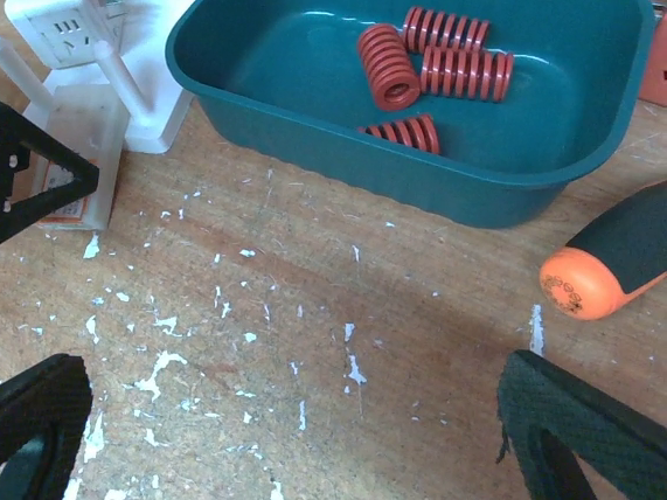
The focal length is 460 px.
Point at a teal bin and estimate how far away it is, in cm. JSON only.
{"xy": [263, 47], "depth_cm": 34.0}
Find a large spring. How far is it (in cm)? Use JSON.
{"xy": [390, 73], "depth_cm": 27.6}
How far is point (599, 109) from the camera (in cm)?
23.1
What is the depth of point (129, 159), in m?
0.315
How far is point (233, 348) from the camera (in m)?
0.237
